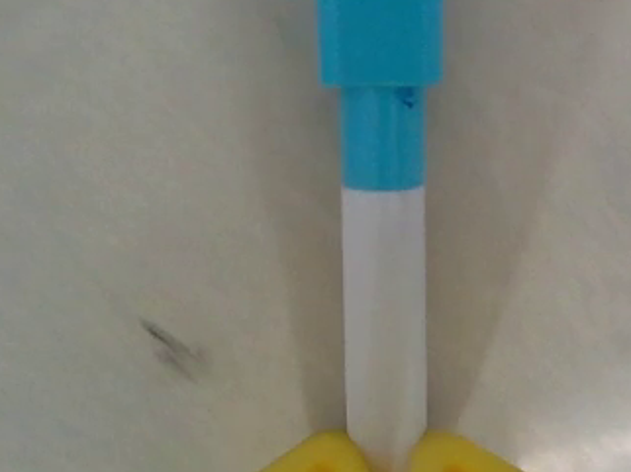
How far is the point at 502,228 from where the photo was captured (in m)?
0.090

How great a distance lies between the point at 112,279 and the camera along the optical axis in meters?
0.093

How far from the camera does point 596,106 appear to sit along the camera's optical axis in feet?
0.284

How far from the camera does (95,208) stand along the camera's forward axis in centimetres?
9.1

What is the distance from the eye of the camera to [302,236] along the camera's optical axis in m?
0.091

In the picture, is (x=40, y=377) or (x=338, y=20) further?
(x=40, y=377)

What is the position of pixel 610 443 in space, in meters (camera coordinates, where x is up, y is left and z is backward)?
(-0.027, -0.038, -0.097)

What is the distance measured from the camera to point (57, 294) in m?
0.093

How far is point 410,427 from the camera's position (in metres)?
0.088

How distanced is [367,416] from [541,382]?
0.078ft

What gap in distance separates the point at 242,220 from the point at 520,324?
1.42 inches

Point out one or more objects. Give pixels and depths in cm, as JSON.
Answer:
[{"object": "pen", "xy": [383, 269], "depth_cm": 8.2}]

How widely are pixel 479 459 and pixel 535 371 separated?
18 mm

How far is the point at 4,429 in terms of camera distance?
0.098m

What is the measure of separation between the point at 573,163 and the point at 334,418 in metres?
0.043

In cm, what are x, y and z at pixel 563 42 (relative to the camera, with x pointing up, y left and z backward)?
(2.2, -2.8, -8.5)
